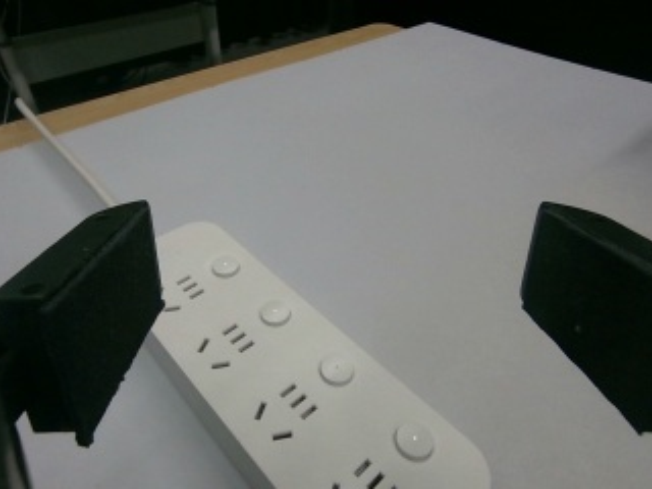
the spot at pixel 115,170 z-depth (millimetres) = 366
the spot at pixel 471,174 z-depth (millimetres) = 378
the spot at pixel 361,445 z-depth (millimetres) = 171
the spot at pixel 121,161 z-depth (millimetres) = 376
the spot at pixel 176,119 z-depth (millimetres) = 440
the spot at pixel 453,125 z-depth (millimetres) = 447
